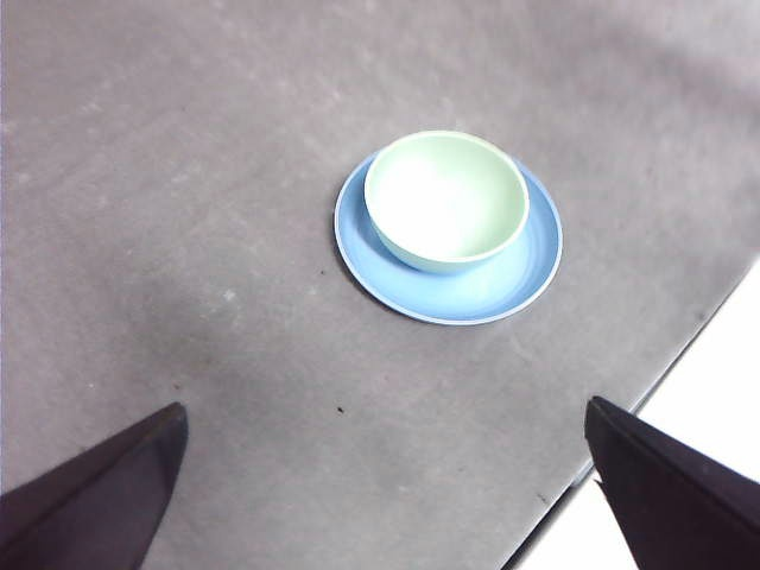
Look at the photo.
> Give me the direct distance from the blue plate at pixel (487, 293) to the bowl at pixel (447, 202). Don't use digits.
Eleven centimetres.
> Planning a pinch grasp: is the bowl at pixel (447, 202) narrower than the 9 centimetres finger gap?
No.
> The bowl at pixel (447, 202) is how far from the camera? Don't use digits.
Fifty-one centimetres.
